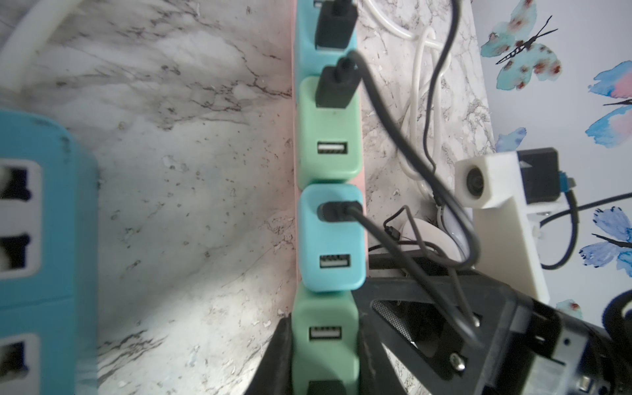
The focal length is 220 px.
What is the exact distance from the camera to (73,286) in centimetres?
7.4

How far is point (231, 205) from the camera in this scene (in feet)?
0.438

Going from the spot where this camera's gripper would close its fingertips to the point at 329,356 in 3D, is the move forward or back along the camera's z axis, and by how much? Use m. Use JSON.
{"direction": "back", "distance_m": 0.026}

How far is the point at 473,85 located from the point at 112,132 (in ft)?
1.620

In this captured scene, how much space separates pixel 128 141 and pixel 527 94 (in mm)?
626

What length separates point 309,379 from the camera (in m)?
0.063

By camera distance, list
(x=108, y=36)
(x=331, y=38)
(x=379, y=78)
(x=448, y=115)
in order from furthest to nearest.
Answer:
(x=448, y=115), (x=379, y=78), (x=108, y=36), (x=331, y=38)

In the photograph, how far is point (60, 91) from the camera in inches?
3.76

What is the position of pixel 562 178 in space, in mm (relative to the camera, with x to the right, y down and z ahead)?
(134, -12, 121)

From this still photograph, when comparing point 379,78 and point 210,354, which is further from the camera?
point 379,78

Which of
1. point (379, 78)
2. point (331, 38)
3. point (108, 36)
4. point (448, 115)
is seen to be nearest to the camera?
point (331, 38)

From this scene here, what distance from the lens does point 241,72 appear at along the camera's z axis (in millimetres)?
143

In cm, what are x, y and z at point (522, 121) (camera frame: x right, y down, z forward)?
(41.5, -15.2, 45.0)

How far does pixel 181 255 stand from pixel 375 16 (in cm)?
26.6

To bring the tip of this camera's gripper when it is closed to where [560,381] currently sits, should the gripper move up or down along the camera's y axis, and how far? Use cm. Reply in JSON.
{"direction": "down", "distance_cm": 2.4}

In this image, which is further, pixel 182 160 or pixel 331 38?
pixel 182 160

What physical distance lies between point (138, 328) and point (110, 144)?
0.082 m

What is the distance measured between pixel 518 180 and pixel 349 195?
9.8 cm

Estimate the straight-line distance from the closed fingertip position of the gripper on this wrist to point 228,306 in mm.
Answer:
63

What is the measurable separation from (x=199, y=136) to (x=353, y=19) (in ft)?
0.317

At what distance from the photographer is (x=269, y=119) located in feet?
0.500

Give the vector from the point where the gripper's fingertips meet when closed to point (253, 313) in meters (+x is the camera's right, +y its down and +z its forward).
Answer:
(-0.040, 0.015, 0.042)

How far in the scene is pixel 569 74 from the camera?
0.391m

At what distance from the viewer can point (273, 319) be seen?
0.144 metres

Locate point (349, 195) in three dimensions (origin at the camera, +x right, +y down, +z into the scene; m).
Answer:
(0.012, -0.002, 0.084)

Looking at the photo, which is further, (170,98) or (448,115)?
(448,115)

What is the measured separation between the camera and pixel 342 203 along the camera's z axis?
0.081m
